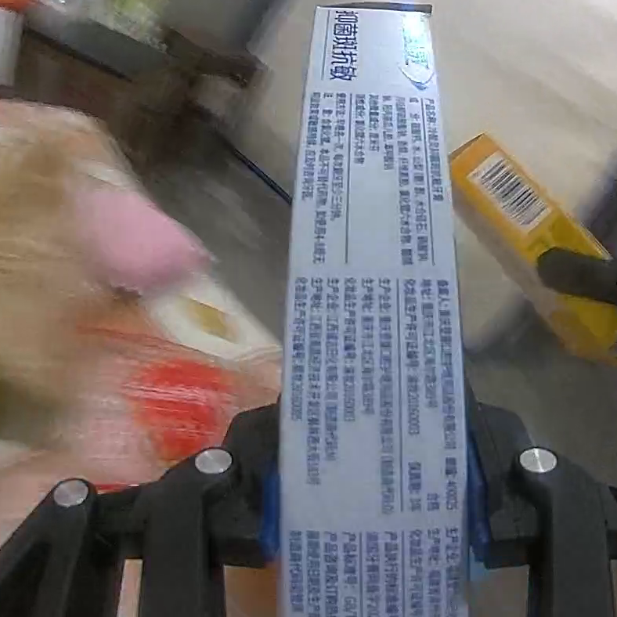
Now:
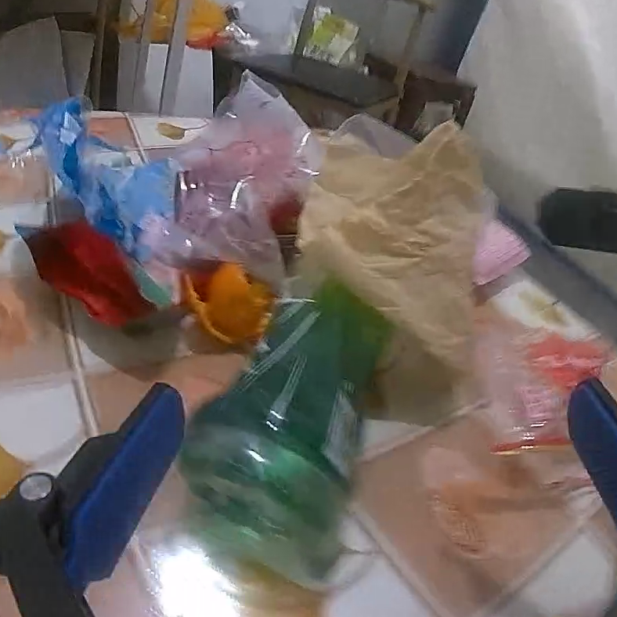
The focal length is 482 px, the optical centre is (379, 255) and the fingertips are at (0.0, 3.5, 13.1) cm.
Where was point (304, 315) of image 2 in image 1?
out of view
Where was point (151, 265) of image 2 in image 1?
out of view
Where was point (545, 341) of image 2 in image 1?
[167, 365]
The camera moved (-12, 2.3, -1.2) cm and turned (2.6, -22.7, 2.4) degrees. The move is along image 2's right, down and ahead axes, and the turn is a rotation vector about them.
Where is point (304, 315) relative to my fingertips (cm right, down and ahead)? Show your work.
Same point in image 1: out of view, so can't triangulate
Depth by eye ≈ 20.7 cm
Right of the camera = (x − centre x) × depth / focal length = (304 − 379) × 20.7 / 482 = -3.2 cm
Down from the camera = (y − centre y) × depth / focal length = (315 − 255) × 20.7 / 482 = 2.6 cm
From the fingertips = (right, down, depth) − fingertips = (-3.2, 2.6, 20.7) − (0.0, 3.5, 13.1) = (-3.2, -0.9, 7.6) cm
If I closed now, would that point be between the fingertips? no
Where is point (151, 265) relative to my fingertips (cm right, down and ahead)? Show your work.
Same point in image 1: out of view, so can't triangulate
Depth by eye ≈ 25.2 cm
Right of the camera ≈ -13.0 cm
Down from the camera ≈ 0.6 cm
From the fingertips = (right, down, depth) − fingertips = (-13.0, 0.6, 25.2) − (0.0, 3.5, 13.1) = (-13.0, -2.9, 12.1) cm
If I closed now, would that point be between the fingertips? no
